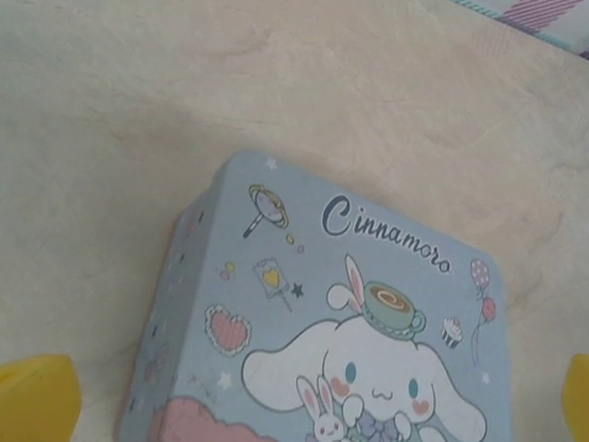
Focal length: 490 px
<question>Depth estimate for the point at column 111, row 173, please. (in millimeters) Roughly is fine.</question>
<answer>255 millimeters</answer>
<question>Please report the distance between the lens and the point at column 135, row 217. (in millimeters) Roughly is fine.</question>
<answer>254 millimeters</answer>
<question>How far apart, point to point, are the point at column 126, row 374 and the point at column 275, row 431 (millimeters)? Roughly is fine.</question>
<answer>88 millimeters</answer>
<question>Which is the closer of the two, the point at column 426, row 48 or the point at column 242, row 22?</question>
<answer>the point at column 242, row 22</answer>
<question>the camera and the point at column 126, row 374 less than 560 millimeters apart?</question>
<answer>yep</answer>
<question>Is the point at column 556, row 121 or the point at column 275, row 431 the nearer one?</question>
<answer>the point at column 275, row 431</answer>
